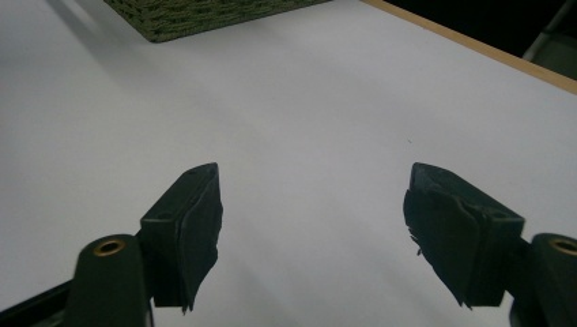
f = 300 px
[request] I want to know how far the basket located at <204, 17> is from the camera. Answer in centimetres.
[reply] Depth: 32.9 centimetres.
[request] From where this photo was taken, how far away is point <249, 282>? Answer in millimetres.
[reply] It's 153 millimetres away.
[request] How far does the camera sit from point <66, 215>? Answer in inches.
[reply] Somewhere near 6.6 inches.
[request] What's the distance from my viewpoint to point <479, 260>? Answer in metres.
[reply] Estimated at 0.068 metres.
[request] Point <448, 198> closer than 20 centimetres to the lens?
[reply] yes
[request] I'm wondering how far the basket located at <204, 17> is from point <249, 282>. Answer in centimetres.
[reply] I get 29.5 centimetres.
